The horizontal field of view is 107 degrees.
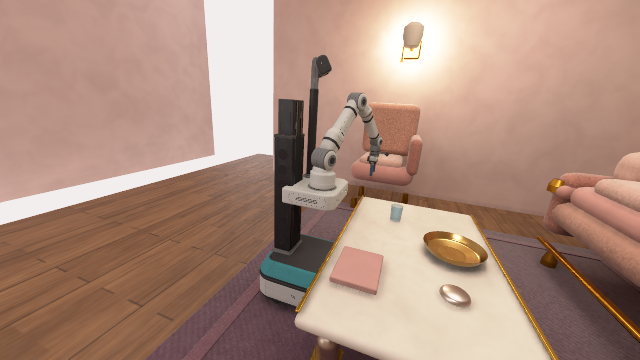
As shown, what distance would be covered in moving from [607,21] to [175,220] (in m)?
4.741

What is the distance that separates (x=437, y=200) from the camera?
3.335 m

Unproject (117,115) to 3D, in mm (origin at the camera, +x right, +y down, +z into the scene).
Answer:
(-2851, -908, 3372)

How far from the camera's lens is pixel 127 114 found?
11.446 feet

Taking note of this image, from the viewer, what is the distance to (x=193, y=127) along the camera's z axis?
180.89 inches

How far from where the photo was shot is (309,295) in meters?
0.943

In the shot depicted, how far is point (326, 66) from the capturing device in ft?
4.157

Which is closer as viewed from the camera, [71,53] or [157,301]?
[157,301]

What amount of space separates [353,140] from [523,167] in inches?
84.73

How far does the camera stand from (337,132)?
50.48 inches

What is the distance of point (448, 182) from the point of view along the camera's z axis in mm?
3292

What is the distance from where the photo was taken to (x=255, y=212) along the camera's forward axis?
2.633 meters

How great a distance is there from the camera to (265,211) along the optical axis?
8.766 feet

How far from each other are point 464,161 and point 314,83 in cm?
266.7

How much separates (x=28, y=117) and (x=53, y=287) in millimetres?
2307

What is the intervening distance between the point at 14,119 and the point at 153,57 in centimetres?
185.1

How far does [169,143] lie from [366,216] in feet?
13.060

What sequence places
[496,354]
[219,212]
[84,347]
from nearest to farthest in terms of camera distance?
[496,354] → [84,347] → [219,212]

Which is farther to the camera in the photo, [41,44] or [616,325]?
[41,44]

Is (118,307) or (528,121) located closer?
(118,307)

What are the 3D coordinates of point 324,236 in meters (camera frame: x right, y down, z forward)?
(0.042, 0.522, 2.213)

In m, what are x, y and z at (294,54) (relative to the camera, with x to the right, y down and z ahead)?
(-0.379, -1.867, 3.563)

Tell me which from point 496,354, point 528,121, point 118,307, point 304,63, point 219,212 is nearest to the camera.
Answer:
point 496,354
